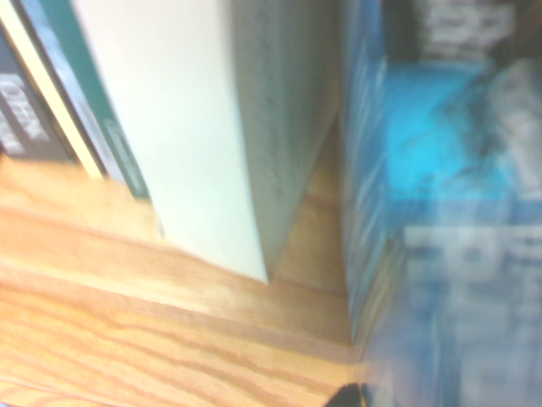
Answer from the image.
Between the shelf board near (x=169, y=314) and the point at (x=54, y=365), the lens is nearest to the shelf board near (x=169, y=314).
Going straight from the shelf board near (x=169, y=314) to the cream-edged upright book near (x=196, y=128) covers 8.0 cm.
The point at (x=86, y=280) is at a depth of 17.3 cm.
Comparing the point at (x=55, y=99) and the cream-edged upright book near (x=196, y=128), the more distant object is the point at (x=55, y=99).
Comparing the point at (x=165, y=364) with the point at (x=279, y=76), the object at greater depth is the point at (x=165, y=364).
The point at (x=56, y=310) lies at roughly 50.3 cm from the camera.
As the crow flies, the point at (x=54, y=365) to the point at (x=162, y=337) is 9.8 cm.
